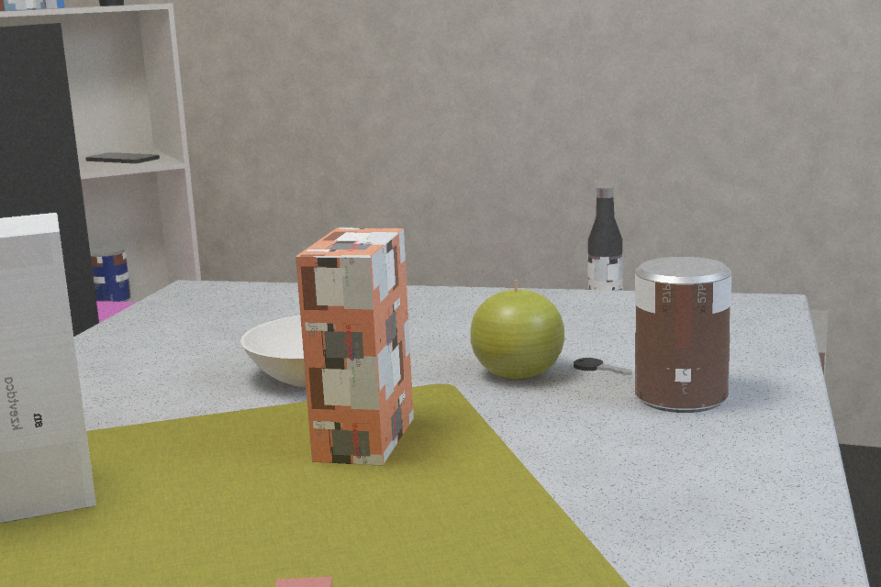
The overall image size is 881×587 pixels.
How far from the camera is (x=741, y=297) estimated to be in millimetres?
1188

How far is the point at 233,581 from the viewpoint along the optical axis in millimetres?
658

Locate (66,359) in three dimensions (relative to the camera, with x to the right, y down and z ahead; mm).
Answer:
(-244, 43, 733)

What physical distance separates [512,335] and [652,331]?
4.78 inches

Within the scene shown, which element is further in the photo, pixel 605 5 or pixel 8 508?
pixel 605 5

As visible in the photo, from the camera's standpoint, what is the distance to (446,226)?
323.5 centimetres

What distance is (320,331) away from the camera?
789 millimetres

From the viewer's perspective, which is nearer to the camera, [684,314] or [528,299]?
[684,314]

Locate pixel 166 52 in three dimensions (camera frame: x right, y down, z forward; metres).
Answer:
(-0.534, -0.470, 2.194)

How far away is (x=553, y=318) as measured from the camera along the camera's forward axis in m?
0.949

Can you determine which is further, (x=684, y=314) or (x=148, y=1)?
(x=148, y=1)

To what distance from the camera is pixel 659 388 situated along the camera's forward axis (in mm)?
880

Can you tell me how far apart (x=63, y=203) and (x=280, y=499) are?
2.359 feet

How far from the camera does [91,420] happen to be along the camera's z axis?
0.921m

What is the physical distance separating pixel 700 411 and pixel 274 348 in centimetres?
38.6

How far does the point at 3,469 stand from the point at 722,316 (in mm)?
529

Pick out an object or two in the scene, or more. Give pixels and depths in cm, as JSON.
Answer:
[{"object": "key", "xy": [598, 365], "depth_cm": 98.7}, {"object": "box", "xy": [355, 344], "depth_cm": 78.6}]

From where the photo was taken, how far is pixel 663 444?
2.702 feet
